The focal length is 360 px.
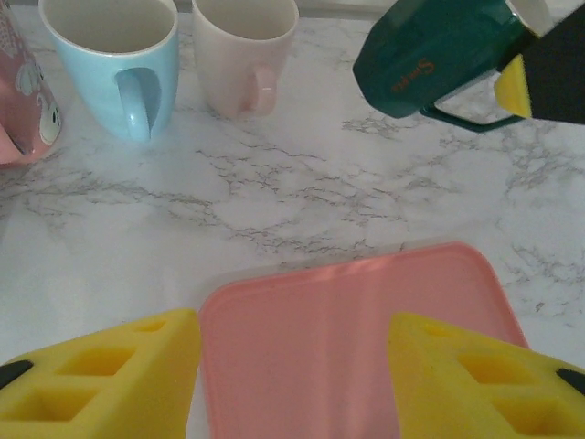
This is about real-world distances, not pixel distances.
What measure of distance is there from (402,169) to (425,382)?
1.071 feet

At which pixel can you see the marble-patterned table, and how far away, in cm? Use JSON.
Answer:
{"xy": [302, 192], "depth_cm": 33.1}

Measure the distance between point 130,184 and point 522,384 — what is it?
29.5cm

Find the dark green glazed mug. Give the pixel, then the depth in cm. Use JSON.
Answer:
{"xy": [430, 50], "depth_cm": 22.0}

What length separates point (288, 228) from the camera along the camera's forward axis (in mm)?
313

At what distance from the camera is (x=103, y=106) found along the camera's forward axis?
26.0cm

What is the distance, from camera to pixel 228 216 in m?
0.303

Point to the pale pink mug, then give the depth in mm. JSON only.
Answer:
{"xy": [242, 50], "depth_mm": 258}

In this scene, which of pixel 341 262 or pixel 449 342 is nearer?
pixel 449 342

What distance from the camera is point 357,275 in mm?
305

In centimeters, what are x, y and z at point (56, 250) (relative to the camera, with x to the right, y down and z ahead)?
(-17.2, 2.4, 25.9)

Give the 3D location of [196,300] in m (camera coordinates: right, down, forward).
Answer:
(-0.071, 0.062, 0.269)

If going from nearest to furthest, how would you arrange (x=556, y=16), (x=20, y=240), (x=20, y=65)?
(x=20, y=65) < (x=20, y=240) < (x=556, y=16)

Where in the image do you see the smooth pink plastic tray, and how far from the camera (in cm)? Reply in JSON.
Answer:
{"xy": [347, 338], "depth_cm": 28.1}

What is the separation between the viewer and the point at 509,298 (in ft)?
1.106

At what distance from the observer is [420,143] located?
0.395 m

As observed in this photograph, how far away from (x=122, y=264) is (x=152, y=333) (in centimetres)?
21.3

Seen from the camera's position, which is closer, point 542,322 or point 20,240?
point 20,240

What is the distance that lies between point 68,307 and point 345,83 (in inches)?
13.59

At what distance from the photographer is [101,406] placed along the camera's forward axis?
0.053 m

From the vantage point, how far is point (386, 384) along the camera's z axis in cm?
27.3
